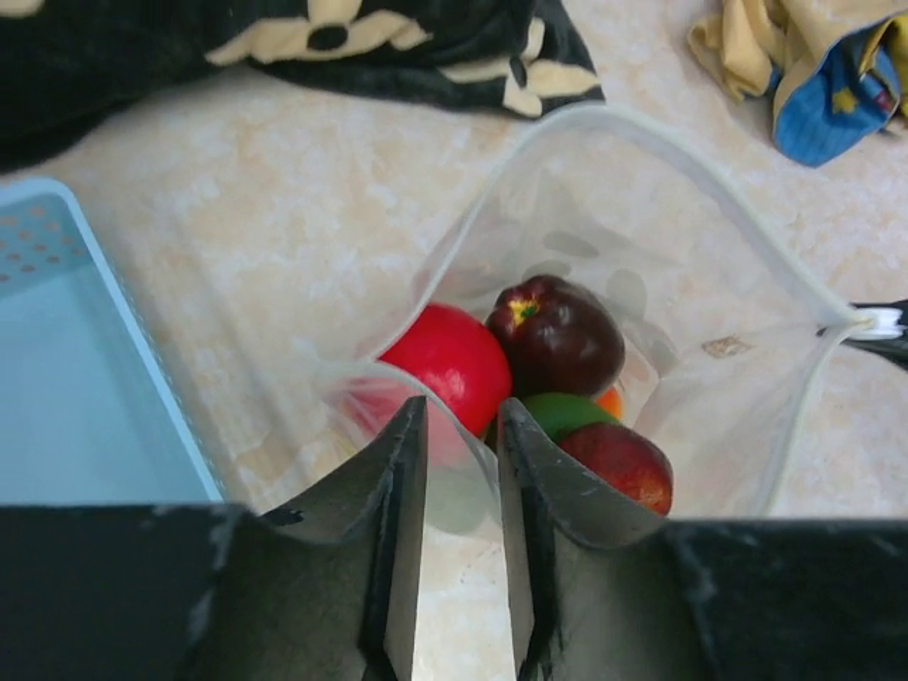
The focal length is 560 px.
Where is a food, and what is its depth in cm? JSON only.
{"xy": [619, 454], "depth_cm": 20.5}
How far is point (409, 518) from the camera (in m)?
0.107
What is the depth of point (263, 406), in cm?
37.1
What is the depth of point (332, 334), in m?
0.394
